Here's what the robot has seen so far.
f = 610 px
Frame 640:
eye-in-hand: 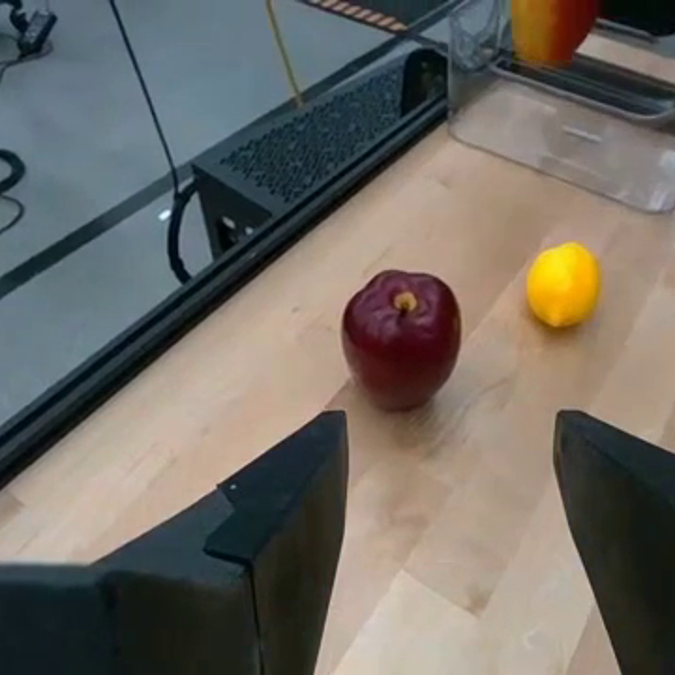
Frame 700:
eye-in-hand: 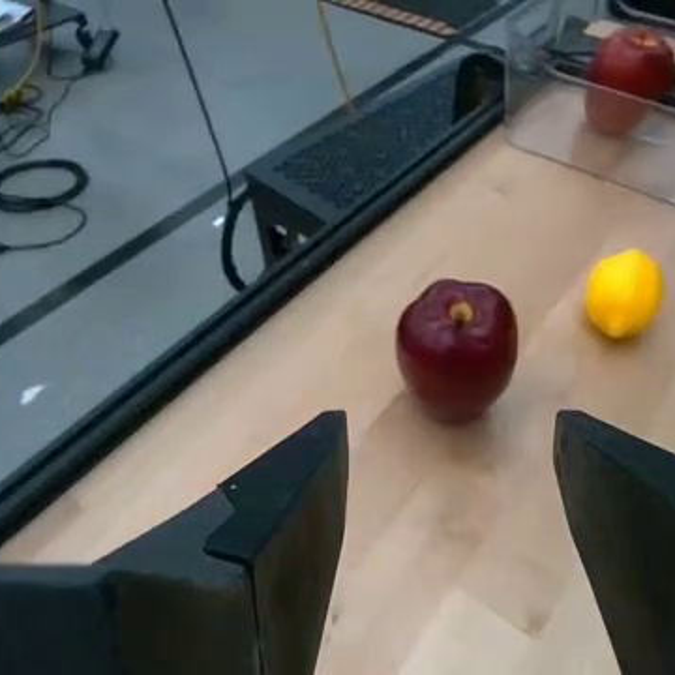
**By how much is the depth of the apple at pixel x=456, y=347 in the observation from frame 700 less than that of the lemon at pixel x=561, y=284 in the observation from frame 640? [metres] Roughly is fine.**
0.09 m

